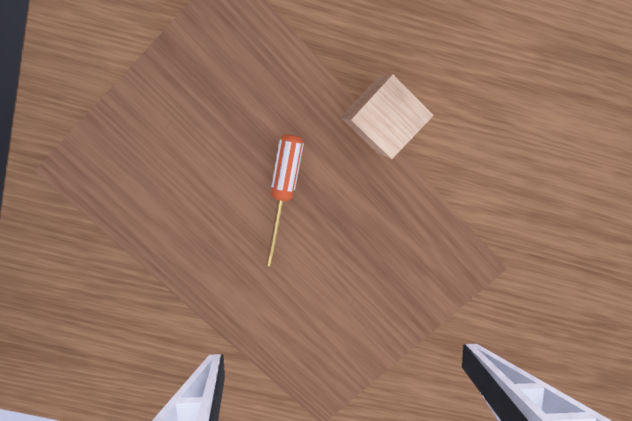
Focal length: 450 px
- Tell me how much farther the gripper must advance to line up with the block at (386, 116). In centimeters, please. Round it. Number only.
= 22
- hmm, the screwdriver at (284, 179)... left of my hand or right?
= left
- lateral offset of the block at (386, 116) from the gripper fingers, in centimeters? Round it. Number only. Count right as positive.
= +7
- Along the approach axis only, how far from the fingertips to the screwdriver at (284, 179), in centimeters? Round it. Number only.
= 25
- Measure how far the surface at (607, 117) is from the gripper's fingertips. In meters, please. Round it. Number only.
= 0.40
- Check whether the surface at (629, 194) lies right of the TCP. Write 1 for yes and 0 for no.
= 1
